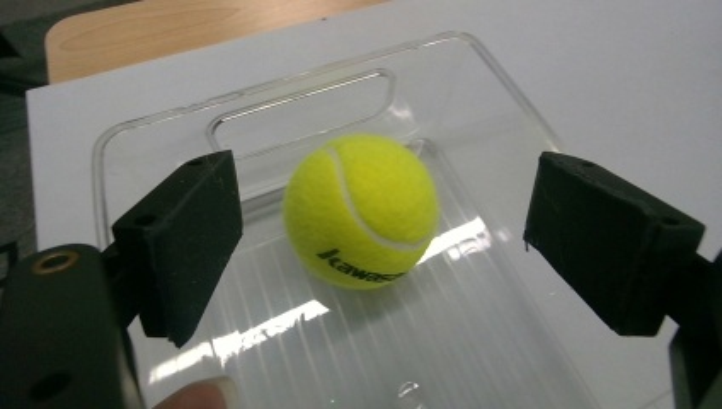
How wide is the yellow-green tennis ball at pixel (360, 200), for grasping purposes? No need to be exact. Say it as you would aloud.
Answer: Sixty-five millimetres.
